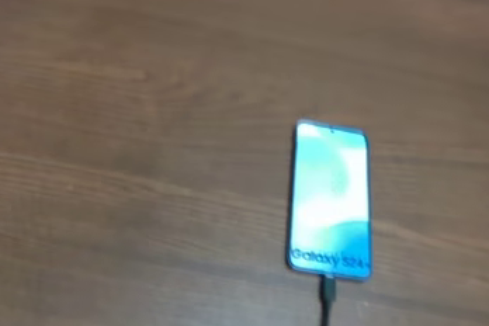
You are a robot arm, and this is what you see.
How wide does the hand have to open to take the phone? Round it. Answer in a sentence.
Answer:
The phone has a width of 3 in.
depth from camera for the phone
Round it. Answer in a sentence.
Answer:
The distance from the camera to the phone is 16 in.
